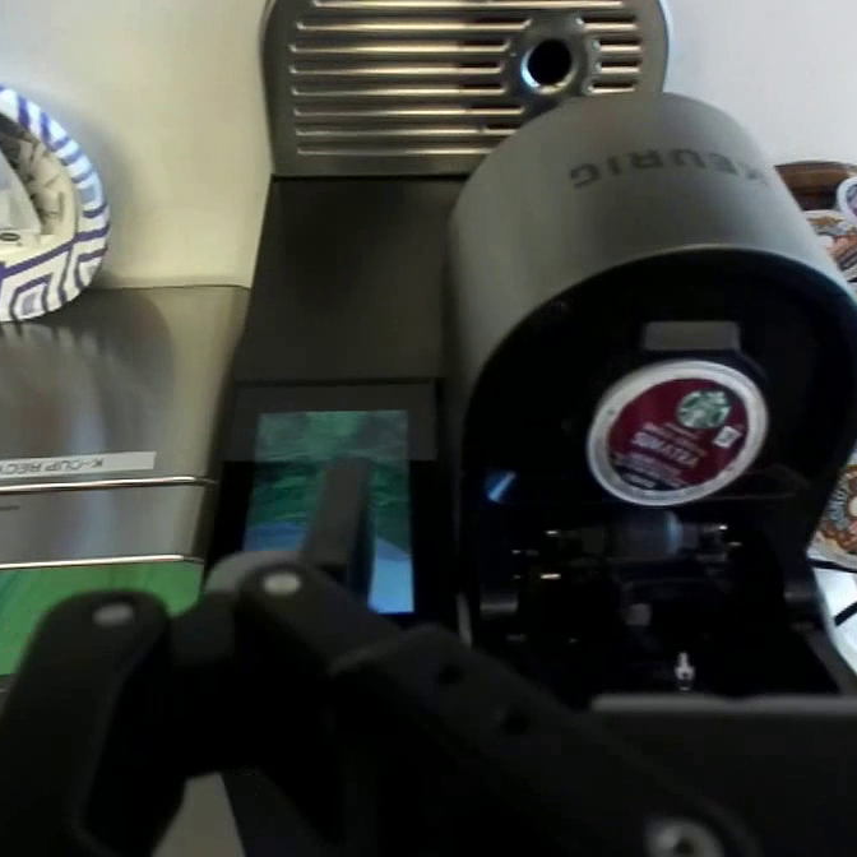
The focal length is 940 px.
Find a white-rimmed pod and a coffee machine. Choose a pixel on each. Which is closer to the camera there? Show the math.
White-rimmed pod: at (680, 432), depth ≈ 26.2 cm
Coffee machine: at (350, 272), depth ≈ 42.6 cm
Comparison: 26.2 < 42.6
Closer to the camera: white-rimmed pod
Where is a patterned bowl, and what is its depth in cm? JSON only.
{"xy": [75, 175], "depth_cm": 48.5}
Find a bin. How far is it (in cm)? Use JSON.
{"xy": [43, 412], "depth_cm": 49.3}
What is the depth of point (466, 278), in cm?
28.7
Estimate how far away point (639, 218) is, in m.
0.24
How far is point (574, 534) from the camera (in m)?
0.30
